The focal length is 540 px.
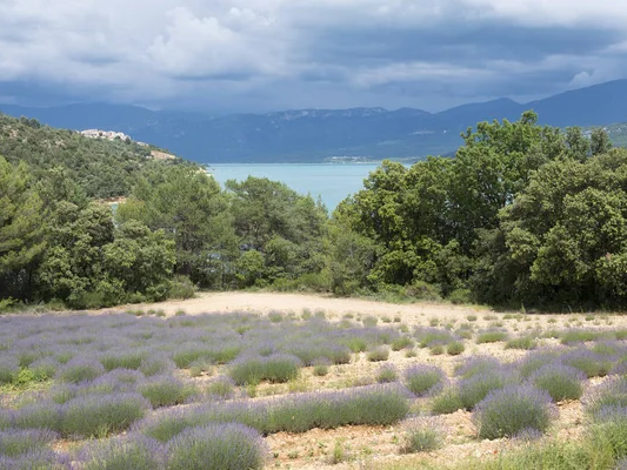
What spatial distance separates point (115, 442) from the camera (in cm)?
619

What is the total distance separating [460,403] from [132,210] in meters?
38.5

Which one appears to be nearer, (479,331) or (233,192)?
(479,331)

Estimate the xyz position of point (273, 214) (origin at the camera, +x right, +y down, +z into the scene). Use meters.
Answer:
(-3.85, -1.98, 51.82)

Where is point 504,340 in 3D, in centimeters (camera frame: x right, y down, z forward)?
(547, 302, 1540)

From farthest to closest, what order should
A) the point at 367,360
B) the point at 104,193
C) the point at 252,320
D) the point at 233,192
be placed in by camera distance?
1. the point at 104,193
2. the point at 233,192
3. the point at 252,320
4. the point at 367,360

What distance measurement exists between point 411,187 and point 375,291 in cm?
838

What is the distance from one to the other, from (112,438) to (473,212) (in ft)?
108

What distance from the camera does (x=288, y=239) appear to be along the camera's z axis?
52557 mm

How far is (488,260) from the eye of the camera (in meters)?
31.3

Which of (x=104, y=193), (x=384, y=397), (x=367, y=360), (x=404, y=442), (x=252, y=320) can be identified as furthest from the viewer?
(x=104, y=193)

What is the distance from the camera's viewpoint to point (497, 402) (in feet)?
22.0

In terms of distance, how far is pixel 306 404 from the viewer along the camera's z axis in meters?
7.77

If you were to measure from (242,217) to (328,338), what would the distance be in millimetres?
36444

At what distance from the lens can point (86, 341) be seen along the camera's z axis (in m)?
16.5

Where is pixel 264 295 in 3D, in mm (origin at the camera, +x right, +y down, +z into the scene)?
(-3444, 4225, 37567)

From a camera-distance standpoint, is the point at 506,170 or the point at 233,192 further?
the point at 233,192

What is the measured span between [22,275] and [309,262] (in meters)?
21.9

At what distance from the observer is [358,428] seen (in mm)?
7697

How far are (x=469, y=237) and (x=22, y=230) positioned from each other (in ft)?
93.0

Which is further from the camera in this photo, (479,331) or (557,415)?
(479,331)

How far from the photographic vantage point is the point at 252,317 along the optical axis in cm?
2332

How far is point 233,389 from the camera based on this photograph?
10.3 meters
